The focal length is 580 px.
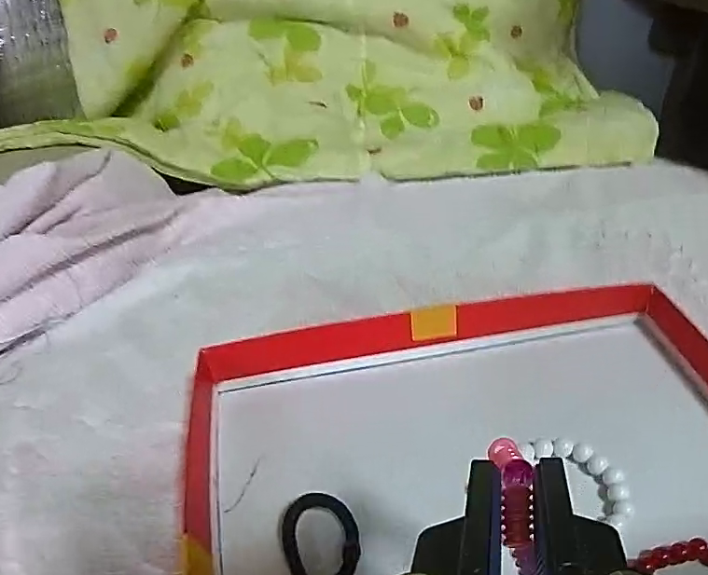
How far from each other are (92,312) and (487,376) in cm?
29.8

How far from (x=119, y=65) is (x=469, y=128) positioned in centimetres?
45.9

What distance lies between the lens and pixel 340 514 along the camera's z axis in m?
0.226

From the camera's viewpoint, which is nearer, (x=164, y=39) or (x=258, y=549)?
(x=258, y=549)

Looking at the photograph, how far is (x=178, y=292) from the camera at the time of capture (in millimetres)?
409

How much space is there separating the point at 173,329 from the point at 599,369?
10.54 inches

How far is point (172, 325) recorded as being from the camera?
14.75 inches

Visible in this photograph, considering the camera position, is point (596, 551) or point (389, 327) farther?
point (389, 327)

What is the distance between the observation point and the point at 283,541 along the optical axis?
8.71 inches

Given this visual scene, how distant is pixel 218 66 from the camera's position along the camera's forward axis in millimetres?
670

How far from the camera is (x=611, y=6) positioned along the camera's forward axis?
83.0 centimetres

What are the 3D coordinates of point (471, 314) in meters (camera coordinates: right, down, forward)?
(0.064, 0.015, 0.307)

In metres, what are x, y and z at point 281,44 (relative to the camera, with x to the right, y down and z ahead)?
(-0.103, -0.296, 0.661)

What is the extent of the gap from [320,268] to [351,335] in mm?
121

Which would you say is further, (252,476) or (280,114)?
(280,114)

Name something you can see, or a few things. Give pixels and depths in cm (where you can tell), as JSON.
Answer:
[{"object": "white bead bracelet", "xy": [606, 477]}, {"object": "black hair tie", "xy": [322, 542]}, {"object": "red-rimmed white tray", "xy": [550, 311], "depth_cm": 31.2}, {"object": "red bead bracelet", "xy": [706, 555]}]

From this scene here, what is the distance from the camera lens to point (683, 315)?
28.4 cm

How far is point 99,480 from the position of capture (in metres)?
0.262
